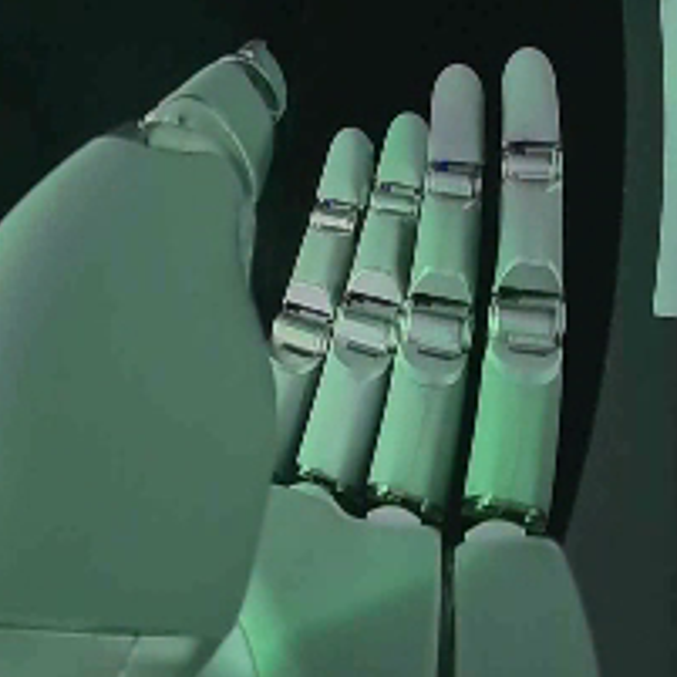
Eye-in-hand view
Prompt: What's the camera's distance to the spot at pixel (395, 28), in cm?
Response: 53 centimetres, roughly.

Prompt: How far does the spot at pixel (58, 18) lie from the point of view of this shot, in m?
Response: Roughly 0.58 metres.

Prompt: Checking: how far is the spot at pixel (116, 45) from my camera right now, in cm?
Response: Roughly 57 centimetres from the viewpoint.

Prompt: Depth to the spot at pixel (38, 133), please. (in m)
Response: 0.59 metres from the camera.

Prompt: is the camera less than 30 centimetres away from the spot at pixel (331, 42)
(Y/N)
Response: N.

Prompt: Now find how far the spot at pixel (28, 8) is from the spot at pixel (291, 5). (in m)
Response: About 0.50 metres, straight-line.

